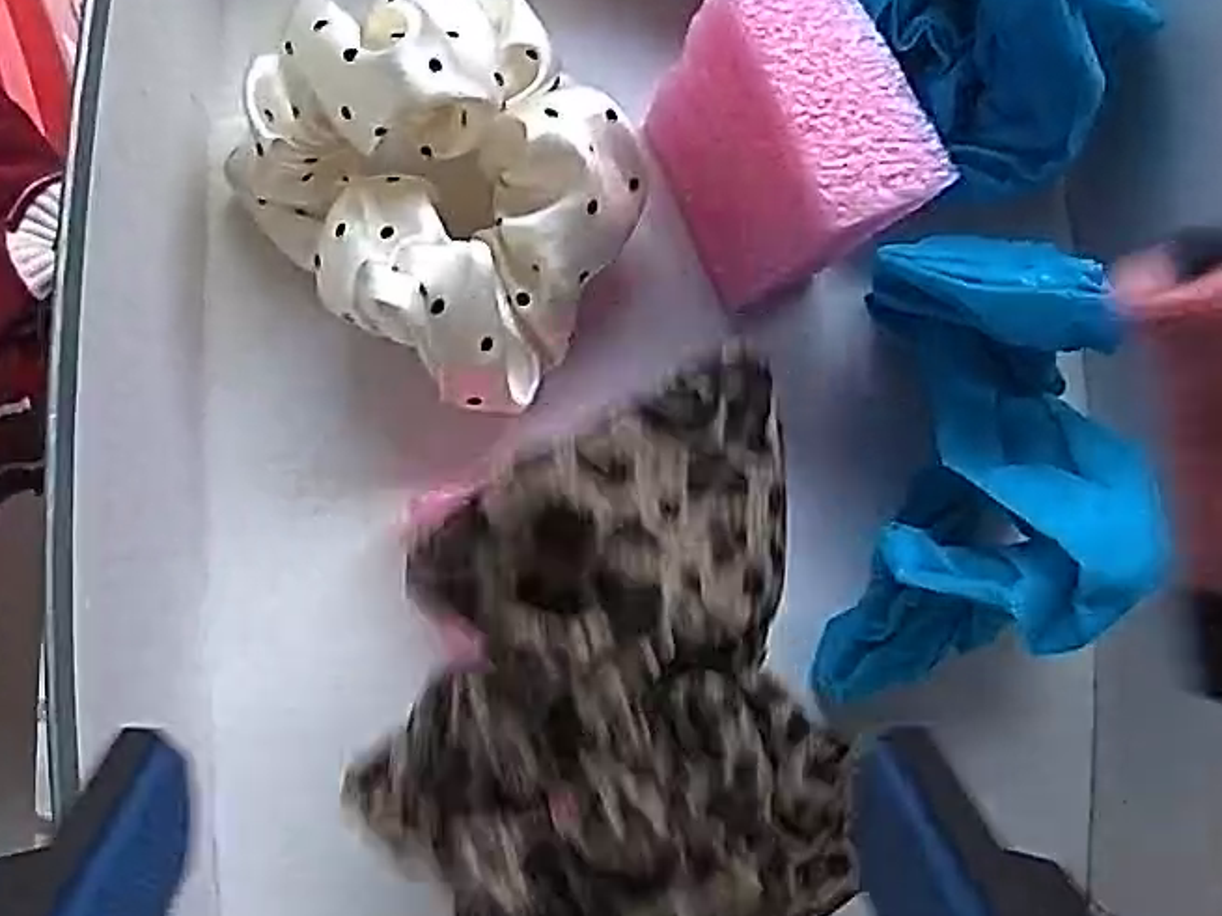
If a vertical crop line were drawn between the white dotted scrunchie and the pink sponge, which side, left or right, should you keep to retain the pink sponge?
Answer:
right
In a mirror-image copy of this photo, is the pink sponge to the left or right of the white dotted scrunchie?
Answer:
left
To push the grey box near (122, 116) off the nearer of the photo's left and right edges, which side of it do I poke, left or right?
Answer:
right
